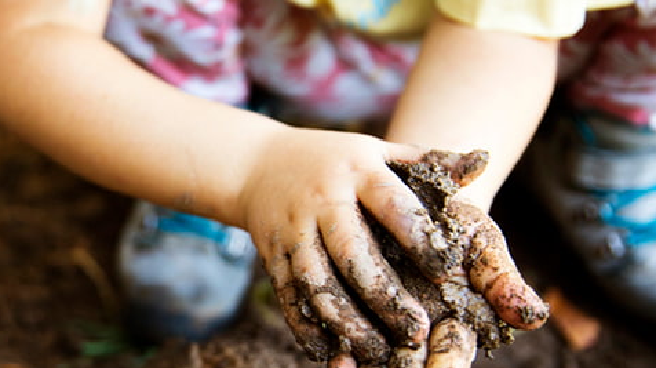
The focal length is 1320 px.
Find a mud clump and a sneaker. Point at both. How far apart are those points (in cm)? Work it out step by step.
Mud clump: pixel (448, 254), depth ≈ 42.3 cm
Sneaker: pixel (182, 273), depth ≈ 64.6 cm
Offset across the image ≈ 9.6 cm
Depth offset = 64.6 − 42.3 = 22.3 cm
Total distance = √(offset across the image² + depth offset²) = √(9.6² + 22.3²) = 24.3 cm
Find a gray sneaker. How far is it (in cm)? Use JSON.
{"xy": [624, 210], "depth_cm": 63.6}
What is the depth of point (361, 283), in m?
0.429
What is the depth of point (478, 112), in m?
0.498
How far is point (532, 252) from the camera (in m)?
0.686
